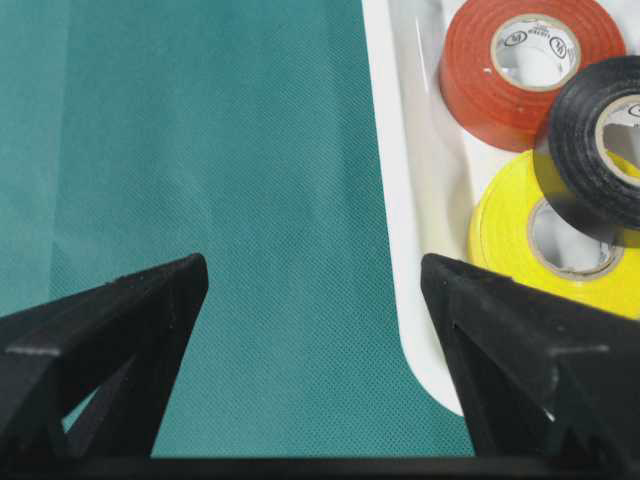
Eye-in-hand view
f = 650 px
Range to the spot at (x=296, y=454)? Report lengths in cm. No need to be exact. 24 centimetres
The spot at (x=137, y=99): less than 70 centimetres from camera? yes
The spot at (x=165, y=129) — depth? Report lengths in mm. 287 millimetres
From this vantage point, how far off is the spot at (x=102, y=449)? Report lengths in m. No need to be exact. 0.12 metres
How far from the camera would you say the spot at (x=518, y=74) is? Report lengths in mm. 279 millimetres
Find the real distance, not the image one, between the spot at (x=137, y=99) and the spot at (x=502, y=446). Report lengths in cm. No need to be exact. 23 centimetres
